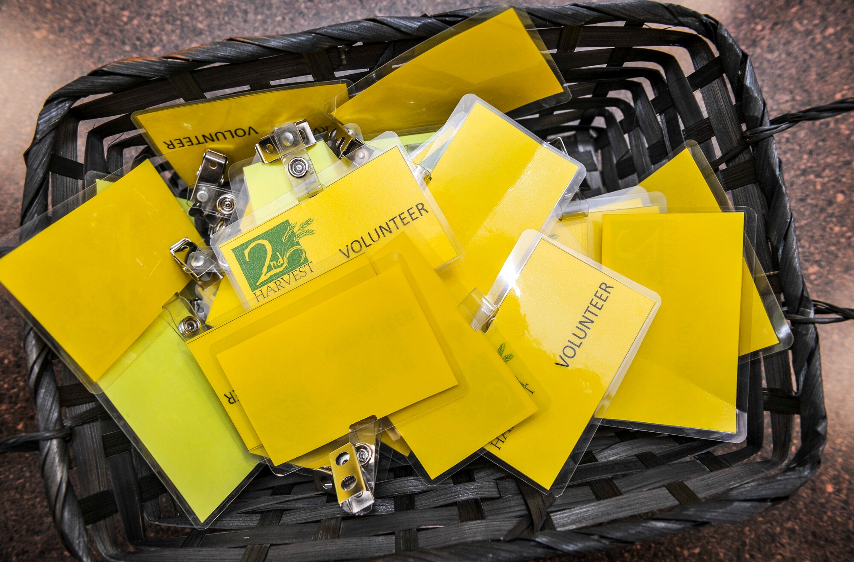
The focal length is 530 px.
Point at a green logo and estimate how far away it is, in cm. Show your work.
Location: (273, 253)
Edges: (242, 272), (313, 221)
Size in the image = √((313 − 242)² + (272 − 221)²) = 87 px
Actual size ≈ 3.5 cm
Depth = focal length × actual size / size in the image = 530 × 3.5 / 87 = 21.3 cm
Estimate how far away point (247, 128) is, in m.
0.226
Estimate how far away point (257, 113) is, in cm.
22.1
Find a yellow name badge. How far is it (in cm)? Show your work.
Location: (562, 351)
Edges: (542, 489), (573, 251)
Size in the image = √((573 − 542)² + (489 − 251)²) = 240 px
Actual size ≈ 9.8 cm
Depth = focal length × actual size / size in the image = 530 × 9.8 / 240 = 21.6 cm
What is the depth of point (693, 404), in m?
0.224
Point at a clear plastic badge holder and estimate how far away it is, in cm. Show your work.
Location: (281, 318)
Edges: (293, 285), (347, 508)
Size in the image = √((347 − 293)² + (508 − 285)²) = 229 px
Actual size ≈ 8.9 cm
Depth = focal length × actual size / size in the image = 530 × 8.9 / 229 = 20.6 cm
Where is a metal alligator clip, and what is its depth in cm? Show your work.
Location: (212, 192)
Edges: (211, 150), (212, 232)
Size in the image = √((212 − 211)² + (232 − 150)²) = 82 px
Actual size ≈ 3.6 cm
Depth = focal length × actual size / size in the image = 530 × 3.6 / 82 = 23.3 cm
